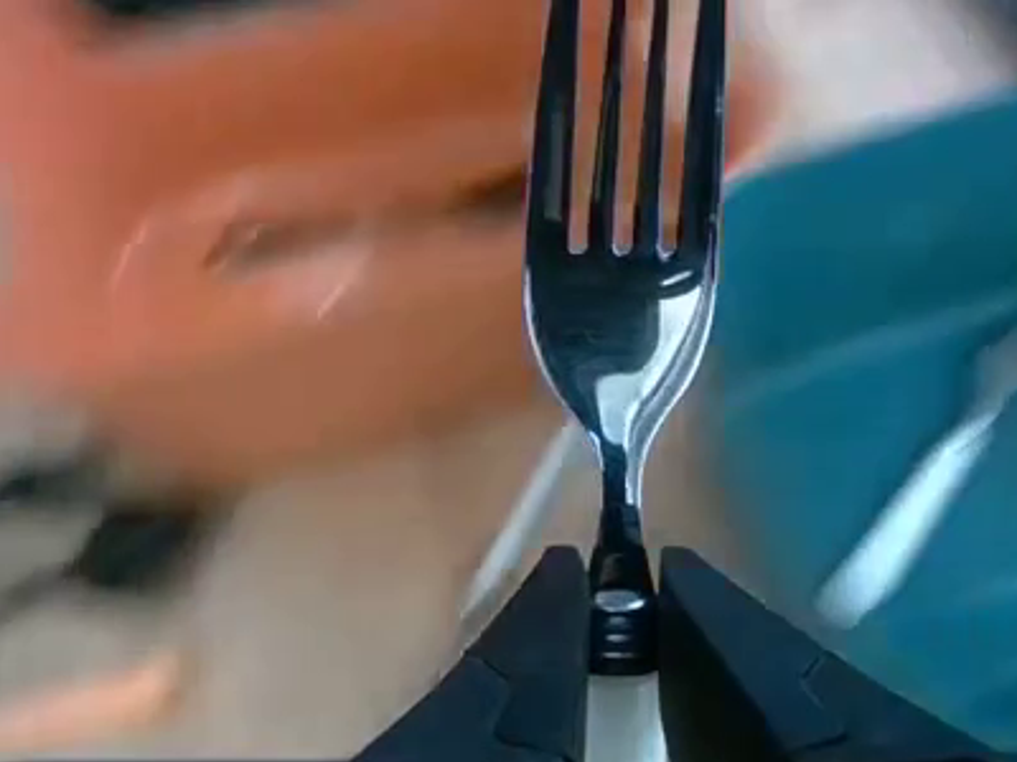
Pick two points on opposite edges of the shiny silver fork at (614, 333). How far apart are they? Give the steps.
Physical size ~ 2.1 cm
Opposite edges: (530, 328), (705, 340)
Size in the image = sqrt((705 - 530)**2 + (340 - 328)**2) = 175 px
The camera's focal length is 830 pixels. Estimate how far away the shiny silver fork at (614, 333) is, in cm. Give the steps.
Depth = focal length * physical size / size in the image = 830 * 2.1 / 175 = 10.0 cm
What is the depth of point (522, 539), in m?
0.329
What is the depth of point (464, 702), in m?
0.067
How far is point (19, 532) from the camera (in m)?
0.335
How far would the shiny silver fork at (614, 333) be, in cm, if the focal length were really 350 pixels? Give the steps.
Depth = focal length * physical size / size in the image = 350 * 2.1 / 175 = 4.2 cm
